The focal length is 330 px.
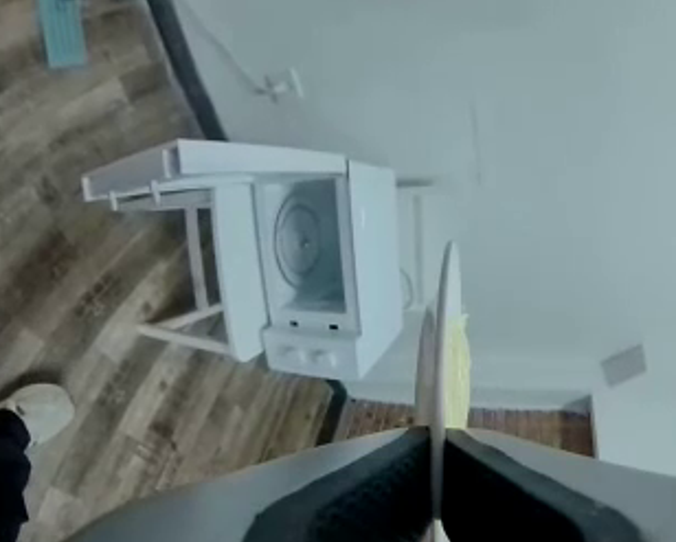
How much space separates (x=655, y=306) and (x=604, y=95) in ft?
3.004

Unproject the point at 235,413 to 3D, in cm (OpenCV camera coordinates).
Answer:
(-42.3, 56.1, 129.5)

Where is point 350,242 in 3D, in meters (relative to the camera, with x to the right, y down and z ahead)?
(0.023, -0.056, 0.657)

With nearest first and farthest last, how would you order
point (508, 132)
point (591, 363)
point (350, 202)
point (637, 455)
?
1. point (350, 202)
2. point (508, 132)
3. point (637, 455)
4. point (591, 363)

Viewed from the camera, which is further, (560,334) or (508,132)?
(560,334)

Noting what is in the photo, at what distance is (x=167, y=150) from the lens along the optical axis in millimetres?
331

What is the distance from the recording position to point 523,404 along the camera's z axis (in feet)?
4.783

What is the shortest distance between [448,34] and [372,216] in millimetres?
479

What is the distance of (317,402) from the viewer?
70.76 inches

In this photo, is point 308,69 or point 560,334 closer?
point 308,69

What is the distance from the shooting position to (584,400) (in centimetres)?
128.1

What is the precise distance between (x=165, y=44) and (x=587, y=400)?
2283 mm

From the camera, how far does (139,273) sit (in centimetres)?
97.5

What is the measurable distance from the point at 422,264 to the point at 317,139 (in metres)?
0.501

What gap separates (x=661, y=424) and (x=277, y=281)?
1704mm

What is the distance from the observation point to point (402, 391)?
5.579ft

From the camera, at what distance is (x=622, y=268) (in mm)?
880

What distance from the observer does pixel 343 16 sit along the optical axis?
28.20 inches

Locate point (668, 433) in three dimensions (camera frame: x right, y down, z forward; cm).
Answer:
(141.4, 76.1, 91.2)

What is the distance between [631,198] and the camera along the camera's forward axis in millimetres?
714

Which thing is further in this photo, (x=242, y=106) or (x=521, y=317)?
(x=521, y=317)

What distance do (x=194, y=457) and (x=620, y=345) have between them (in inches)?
72.04

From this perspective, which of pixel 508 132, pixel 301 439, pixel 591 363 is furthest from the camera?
pixel 301 439
